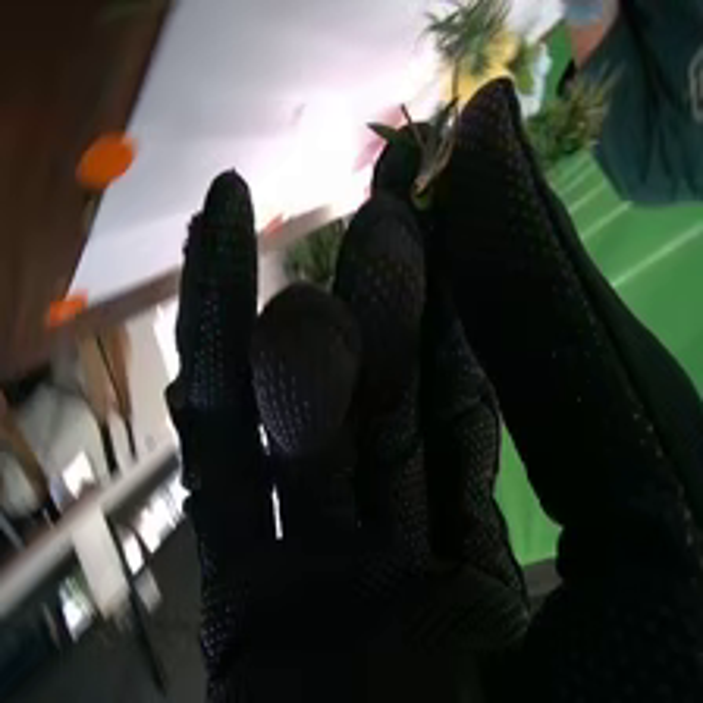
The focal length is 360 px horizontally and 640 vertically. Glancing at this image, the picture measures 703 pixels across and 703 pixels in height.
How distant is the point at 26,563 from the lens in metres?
0.515

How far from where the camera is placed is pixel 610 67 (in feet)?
2.292

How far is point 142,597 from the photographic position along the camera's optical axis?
64.3 centimetres

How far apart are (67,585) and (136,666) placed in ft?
0.467

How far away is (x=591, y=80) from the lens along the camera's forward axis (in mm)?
709

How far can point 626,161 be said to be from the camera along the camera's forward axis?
29.10 inches

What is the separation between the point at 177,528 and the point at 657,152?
106.7 cm

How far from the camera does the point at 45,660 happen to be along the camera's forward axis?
1.878ft

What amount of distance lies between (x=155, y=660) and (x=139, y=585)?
0.081 meters

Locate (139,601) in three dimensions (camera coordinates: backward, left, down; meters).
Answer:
(-0.632, 0.387, 0.255)

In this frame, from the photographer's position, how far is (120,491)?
1.964 feet

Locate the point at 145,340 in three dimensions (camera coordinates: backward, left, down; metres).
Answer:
(-1.773, 1.050, -0.025)

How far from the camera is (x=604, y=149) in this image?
75.8 cm

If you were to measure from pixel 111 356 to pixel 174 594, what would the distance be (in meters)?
0.364

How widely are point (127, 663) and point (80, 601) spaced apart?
99 mm

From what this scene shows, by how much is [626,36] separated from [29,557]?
114.5 centimetres

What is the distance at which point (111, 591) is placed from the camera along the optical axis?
55.4 cm

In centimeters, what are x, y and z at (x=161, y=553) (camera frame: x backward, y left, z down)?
(-68.7, 37.7, 22.5)
